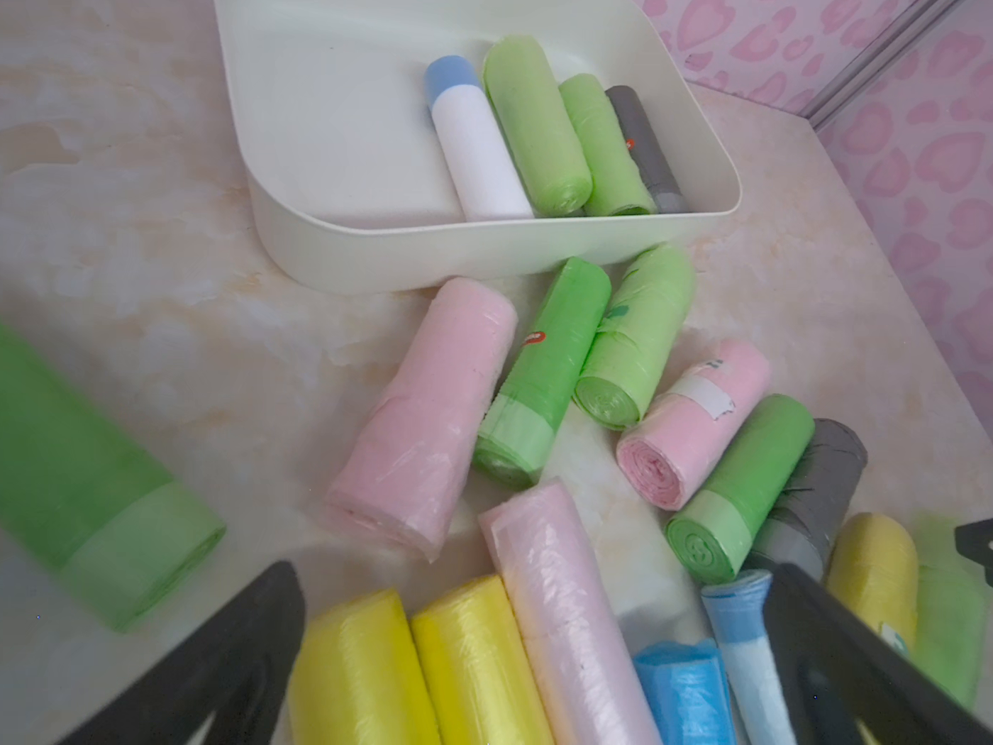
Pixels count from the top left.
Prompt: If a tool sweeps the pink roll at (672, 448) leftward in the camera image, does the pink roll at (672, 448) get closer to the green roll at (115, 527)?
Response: Yes.

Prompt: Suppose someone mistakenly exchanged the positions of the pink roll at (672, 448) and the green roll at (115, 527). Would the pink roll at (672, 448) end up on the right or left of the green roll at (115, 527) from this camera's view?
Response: Left.

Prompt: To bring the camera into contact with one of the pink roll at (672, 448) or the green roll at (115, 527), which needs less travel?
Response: The green roll.

